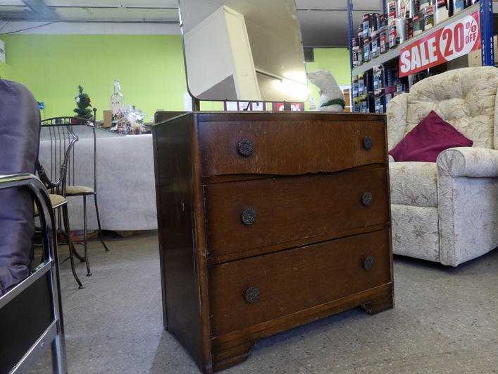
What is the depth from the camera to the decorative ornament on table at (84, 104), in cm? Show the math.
Opposite edges: (80, 84), (84, 119)
True size across the view ≈ 32.6 cm
Apparent size = √((84 − 80)² + (119 − 84)²) = 35 px
Focal length ≈ 370 px
Depth = focal length × true size / apparent size = 370 × 32.6 / 35 = 344.6 cm
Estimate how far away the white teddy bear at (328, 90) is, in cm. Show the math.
Opposite edges: (321, 69), (334, 111)
True size across the view ≈ 20.1 cm
Apparent size = √((334 − 321)² + (111 − 69)²) = 44 px
Depth = focal length × true size / apparent size = 370 × 20.1 / 44 = 169.0 cm
